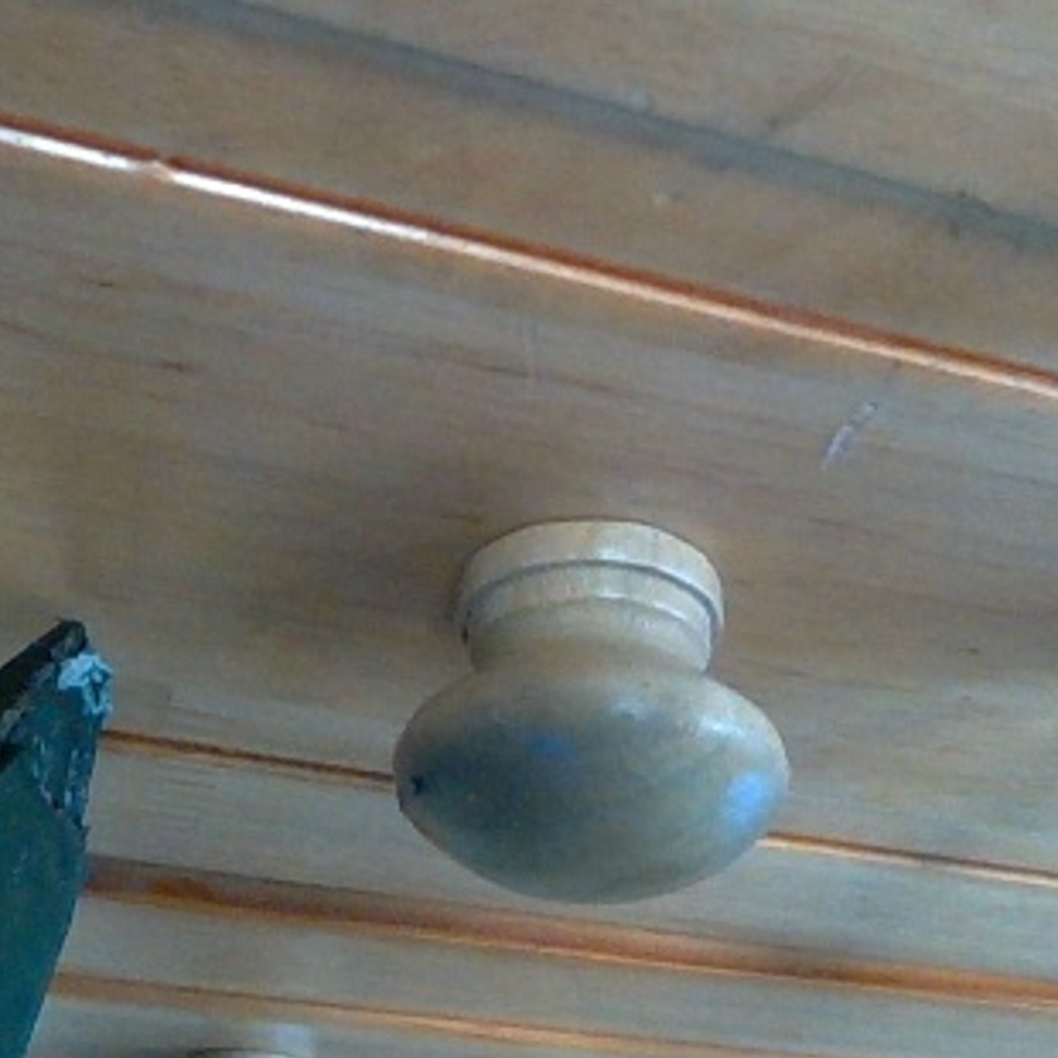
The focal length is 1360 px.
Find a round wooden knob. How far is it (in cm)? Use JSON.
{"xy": [592, 742], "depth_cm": 8.0}
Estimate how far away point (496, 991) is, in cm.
17.4
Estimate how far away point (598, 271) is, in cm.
7.3
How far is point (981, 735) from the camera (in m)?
0.114
